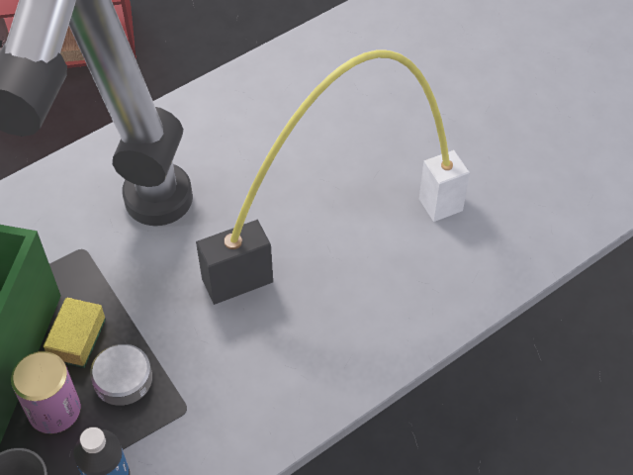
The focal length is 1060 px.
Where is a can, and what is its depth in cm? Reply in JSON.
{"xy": [45, 392], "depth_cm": 140.1}
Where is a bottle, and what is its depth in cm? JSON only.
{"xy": [100, 453], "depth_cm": 135.3}
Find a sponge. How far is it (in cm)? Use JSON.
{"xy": [75, 332], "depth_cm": 153.5}
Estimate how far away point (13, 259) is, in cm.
153.5
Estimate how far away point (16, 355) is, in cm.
148.1
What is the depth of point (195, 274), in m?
1.643
